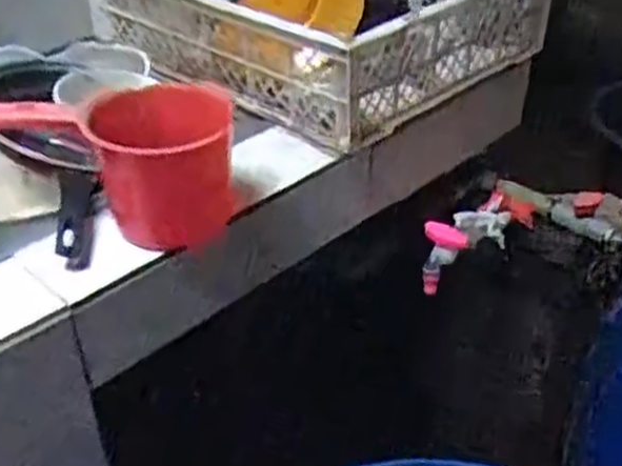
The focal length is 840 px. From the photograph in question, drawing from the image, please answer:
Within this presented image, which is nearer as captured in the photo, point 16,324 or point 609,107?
point 16,324

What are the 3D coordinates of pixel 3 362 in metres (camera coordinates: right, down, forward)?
(-0.262, 0.111, 0.717)

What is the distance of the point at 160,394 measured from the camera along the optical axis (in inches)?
44.14

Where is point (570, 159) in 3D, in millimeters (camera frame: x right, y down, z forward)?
(399, -113, 1276)

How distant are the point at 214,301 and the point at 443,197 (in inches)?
14.27

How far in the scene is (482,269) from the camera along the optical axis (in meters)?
1.079

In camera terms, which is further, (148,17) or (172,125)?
(148,17)

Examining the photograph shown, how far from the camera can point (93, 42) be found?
1139 mm

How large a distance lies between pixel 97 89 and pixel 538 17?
0.567 metres

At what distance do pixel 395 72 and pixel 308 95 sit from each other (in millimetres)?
104

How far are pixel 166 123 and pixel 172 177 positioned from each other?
51 millimetres

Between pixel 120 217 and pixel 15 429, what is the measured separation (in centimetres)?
22.6

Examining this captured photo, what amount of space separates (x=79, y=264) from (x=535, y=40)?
67.8cm

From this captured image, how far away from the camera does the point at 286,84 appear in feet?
3.169

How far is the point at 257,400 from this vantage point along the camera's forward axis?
112.4cm

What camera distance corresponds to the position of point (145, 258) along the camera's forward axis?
0.788 meters

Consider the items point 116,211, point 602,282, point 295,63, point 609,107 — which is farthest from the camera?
point 609,107

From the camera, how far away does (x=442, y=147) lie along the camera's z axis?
107.2 cm

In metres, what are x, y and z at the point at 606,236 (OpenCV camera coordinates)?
(0.380, 0.004, 1.063)

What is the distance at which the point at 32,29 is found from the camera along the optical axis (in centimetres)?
120.8

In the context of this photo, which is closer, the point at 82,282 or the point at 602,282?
the point at 82,282

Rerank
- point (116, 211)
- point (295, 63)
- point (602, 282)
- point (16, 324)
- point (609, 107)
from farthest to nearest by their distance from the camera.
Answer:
point (609, 107) → point (602, 282) → point (295, 63) → point (116, 211) → point (16, 324)

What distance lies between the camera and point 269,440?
1.146 meters
